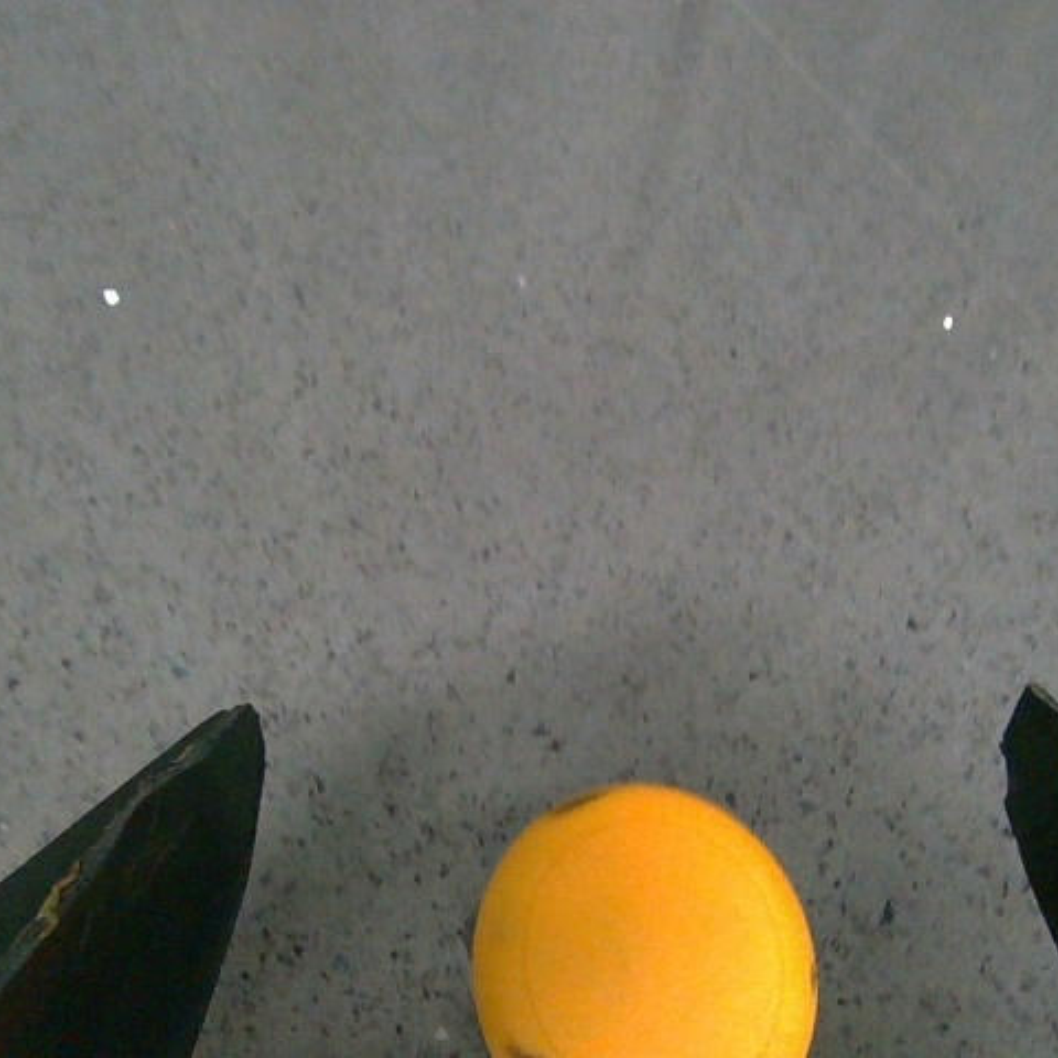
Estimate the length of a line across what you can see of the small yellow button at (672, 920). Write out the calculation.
True span ~ 3.6 cm
Edge pixels: (477, 920), (807, 920)
Span in the image = 807 - 477 = 330 px
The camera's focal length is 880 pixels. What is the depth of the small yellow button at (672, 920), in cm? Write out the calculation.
Distance from the camera = focal length * true span / span in the image = 880 * 3.6 / 330 = 9.6 cm
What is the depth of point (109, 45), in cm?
31.8
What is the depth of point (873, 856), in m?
0.179
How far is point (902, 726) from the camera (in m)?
0.196
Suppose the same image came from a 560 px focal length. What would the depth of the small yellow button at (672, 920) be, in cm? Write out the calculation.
Distance from the camera = focal length * true span / span in the image = 560 * 3.6 / 330 = 6.1 cm
